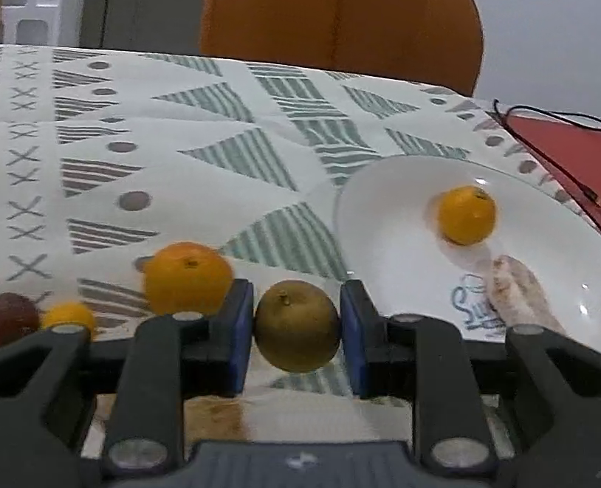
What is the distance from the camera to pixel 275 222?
313 mm

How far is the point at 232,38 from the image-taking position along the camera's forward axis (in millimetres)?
628

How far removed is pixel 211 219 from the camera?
0.995 ft

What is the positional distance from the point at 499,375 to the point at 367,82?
471 millimetres

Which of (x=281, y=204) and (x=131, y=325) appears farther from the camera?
(x=281, y=204)

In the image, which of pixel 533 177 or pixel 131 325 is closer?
pixel 131 325

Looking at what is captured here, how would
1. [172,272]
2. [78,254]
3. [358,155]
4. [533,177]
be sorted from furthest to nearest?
1. [533,177]
2. [358,155]
3. [78,254]
4. [172,272]

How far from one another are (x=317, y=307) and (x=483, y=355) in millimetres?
47

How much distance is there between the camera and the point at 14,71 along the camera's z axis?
14.71 inches

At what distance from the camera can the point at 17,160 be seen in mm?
293

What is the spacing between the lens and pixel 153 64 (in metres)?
0.440

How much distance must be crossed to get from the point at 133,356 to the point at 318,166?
0.986 ft

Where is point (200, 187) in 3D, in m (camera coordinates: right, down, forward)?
(-0.059, -0.033, 0.318)

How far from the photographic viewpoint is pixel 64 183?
289mm

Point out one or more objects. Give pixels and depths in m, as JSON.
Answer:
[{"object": "brown round fruit", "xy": [296, 306], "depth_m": 0.135}, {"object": "white plate", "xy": [379, 187], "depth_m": 0.328}]

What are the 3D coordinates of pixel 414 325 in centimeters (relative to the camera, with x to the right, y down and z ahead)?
(2.3, 1.7, 10.8)

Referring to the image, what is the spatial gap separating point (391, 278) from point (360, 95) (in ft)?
0.836

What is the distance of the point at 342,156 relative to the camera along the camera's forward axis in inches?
15.51
